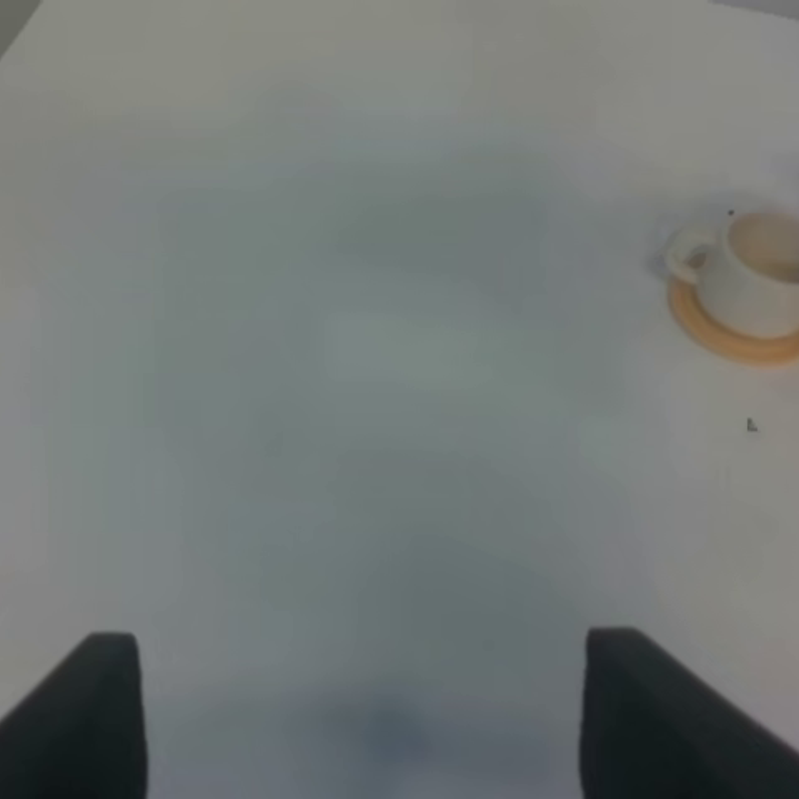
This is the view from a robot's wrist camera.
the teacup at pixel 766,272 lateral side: Right
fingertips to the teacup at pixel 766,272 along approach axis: 369 millimetres
